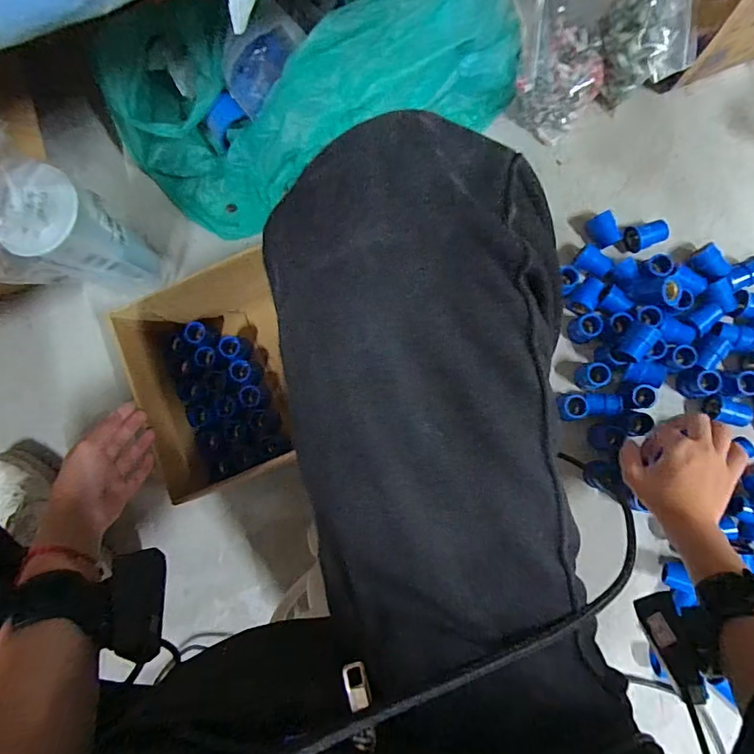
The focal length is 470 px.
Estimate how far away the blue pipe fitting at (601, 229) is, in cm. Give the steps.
Opposite edges: (595, 214), (611, 246)
True size ~ 4.2 cm
Apparent size = sqrt((611 - 595)**2 + (246 - 214)**2) = 36 px
Depth = focal length * true size / apparent size = 470 * 4.2 / 36 = 54.8 cm
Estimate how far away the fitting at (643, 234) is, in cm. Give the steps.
Opposite edges: (622, 242), (669, 227)
True size ~ 5.7 cm
Apparent size = sqrt((669 - 622)**2 + (242 - 227)**2) = 49 px
Depth = focal length * true size / apparent size = 470 * 5.7 / 49 = 54.7 cm
